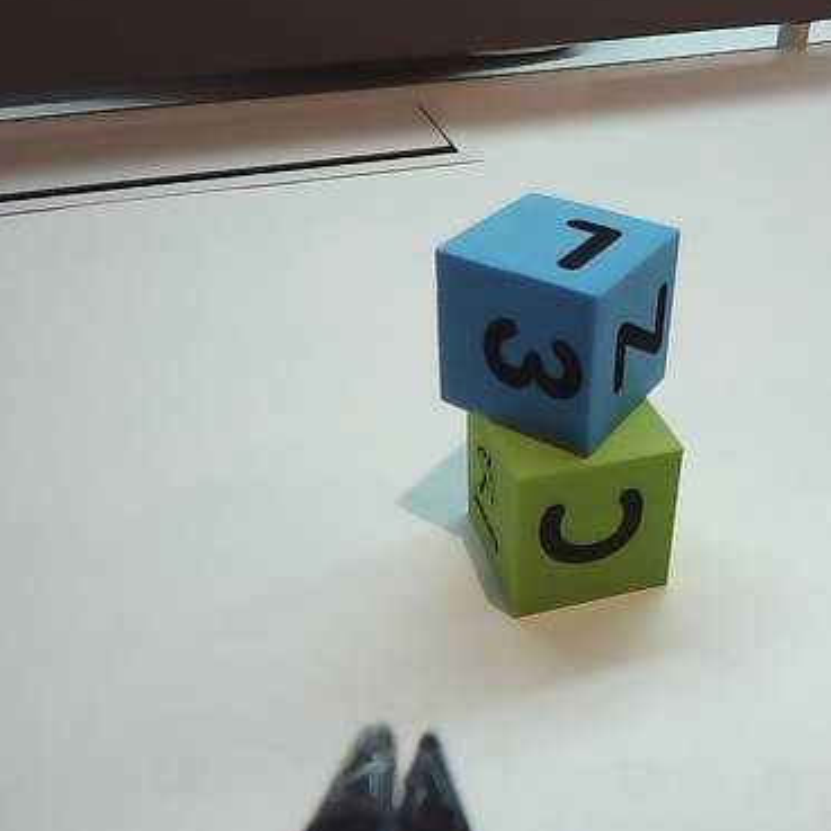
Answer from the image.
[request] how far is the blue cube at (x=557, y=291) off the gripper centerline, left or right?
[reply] right 2.1 centimeters
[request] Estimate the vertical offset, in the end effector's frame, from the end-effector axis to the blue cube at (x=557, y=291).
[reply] down 3.1 centimeters
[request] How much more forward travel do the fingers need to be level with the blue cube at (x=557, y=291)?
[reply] 17.2 centimeters
